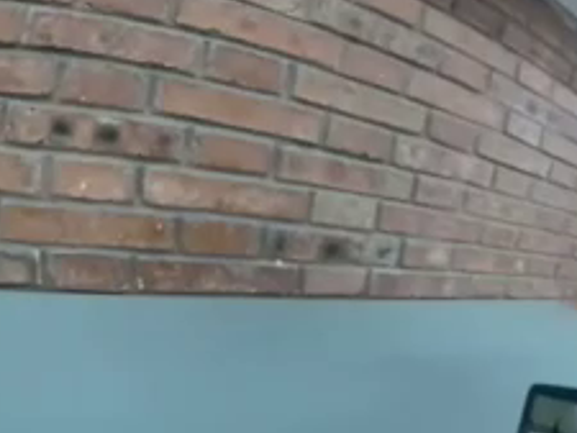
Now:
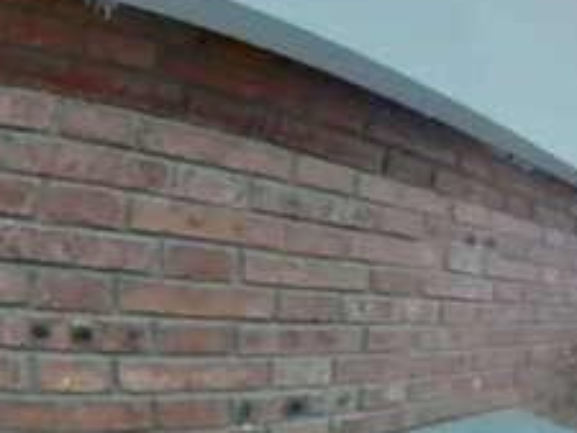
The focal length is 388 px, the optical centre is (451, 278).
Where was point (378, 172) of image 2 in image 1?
[445, 11]
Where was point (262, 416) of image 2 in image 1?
[297, 253]
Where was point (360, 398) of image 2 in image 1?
[401, 253]
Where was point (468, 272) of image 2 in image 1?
[525, 142]
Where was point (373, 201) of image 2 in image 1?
[437, 39]
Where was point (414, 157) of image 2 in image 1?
[484, 5]
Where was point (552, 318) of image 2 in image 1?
out of view
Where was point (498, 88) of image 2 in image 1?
out of view
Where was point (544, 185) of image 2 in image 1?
out of view
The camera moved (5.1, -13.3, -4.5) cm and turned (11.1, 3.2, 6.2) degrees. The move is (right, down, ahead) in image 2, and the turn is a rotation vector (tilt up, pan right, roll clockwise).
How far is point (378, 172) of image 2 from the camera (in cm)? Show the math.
Same point in image 1: (445, 11)
Lens distortion: too large to triangulate
Depth ~ 71.2 cm
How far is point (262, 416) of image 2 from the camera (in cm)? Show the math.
Same point in image 1: (297, 253)
Lens distortion: too large to triangulate
Depth ~ 59.2 cm
